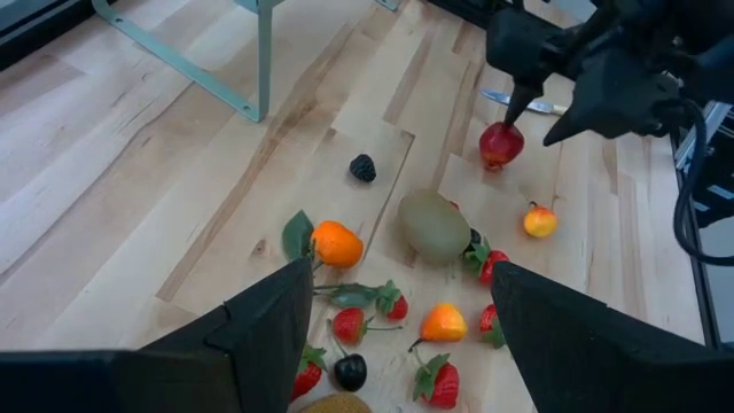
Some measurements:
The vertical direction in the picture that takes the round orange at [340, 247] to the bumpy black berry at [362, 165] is up.
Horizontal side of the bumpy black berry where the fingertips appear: right
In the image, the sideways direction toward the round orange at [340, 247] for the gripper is left.
